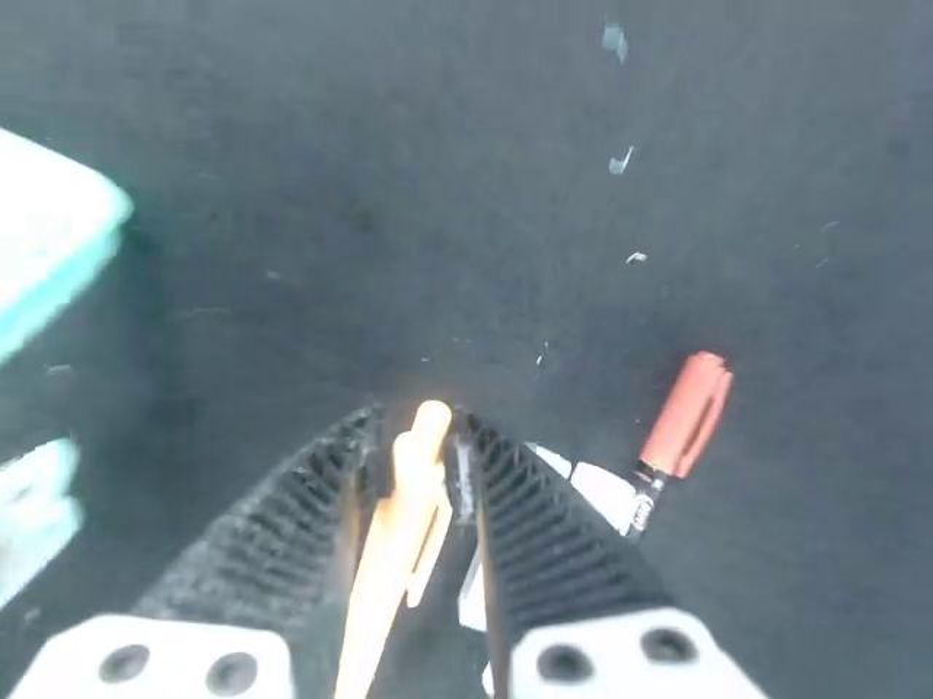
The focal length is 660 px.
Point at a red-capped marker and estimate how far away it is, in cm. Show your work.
Position in the image: (684, 415)
Edges: (649, 434), (697, 458)
Size in the image = √((697 − 649)² + (458 − 434)²) = 54 px
Real size ≈ 1.7 cm
Depth = focal length × real size ÷ size in the image = 660 × 1.7 ÷ 54 = 20.8 cm
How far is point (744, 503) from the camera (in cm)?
23.1
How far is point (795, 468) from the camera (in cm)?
23.0
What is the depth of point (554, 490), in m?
0.108
